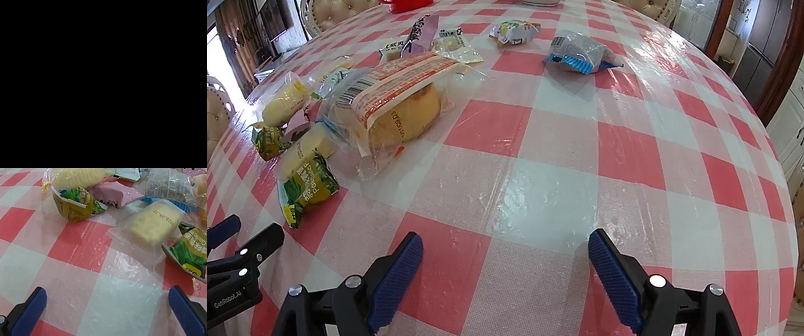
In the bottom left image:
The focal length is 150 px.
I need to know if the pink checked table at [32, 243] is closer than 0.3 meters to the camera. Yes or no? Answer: Yes
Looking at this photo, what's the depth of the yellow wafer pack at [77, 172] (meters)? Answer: Roughly 0.150 meters from the viewpoint.
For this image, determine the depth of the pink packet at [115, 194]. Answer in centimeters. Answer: About 15.5 centimeters.
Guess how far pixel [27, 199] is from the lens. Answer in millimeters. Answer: It's roughly 199 millimeters from the lens.
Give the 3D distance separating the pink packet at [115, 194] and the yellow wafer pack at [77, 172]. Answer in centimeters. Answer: Roughly 5.1 centimeters.
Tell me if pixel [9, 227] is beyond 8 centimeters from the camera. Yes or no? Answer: Yes
